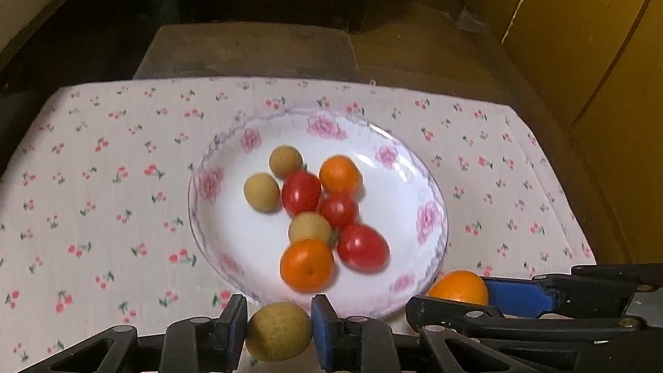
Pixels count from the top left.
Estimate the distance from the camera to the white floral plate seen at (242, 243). 0.251 metres
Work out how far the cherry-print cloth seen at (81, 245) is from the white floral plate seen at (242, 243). 0.127 metres
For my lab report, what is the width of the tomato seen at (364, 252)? 0.037 metres
